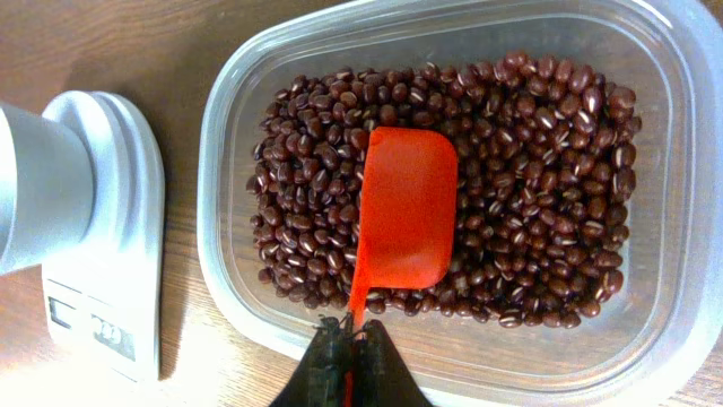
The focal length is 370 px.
Depth to the spot at (89, 379), please. (Unit: inches) Answer in JSON. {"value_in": 13.2}
Depth to the spot at (497, 150), please. (Unit: inches) Answer in JSON. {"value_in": 4.8}
Depth to the spot at (697, 335), please. (Unit: inches) Answer in JSON. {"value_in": 2.9}
Depth to the spot at (572, 130), please. (Unit: inches) Answer in JSON. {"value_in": 4.5}
